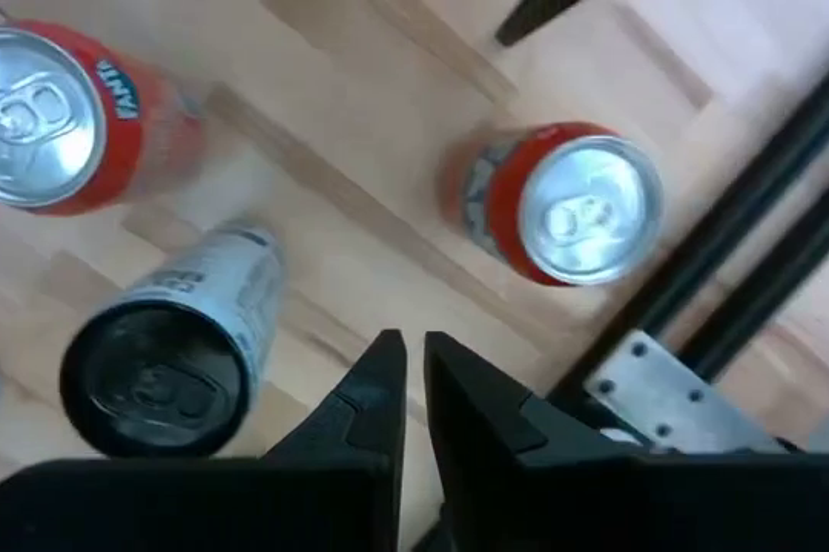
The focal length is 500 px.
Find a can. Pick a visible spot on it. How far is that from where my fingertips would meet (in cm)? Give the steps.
Where the fingertips would meet: at (427, 359), depth ≈ 10.9 cm
Can: at (63, 128), depth ≈ 15.8 cm
Ahead = object depth − fingertip depth = 15.8 − 10.9 = 4.9 cm
Right of the fingertips ≈ -11.1 cm
Down from the fingertips ≈ -6.5 cm
Total distance = √(ahead² + right² + down²) = √(4.9² + (-11.1)² + (-6.5)²) = 13.8 cm
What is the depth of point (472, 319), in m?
0.316
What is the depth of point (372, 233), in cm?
29.9
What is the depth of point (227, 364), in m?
0.152
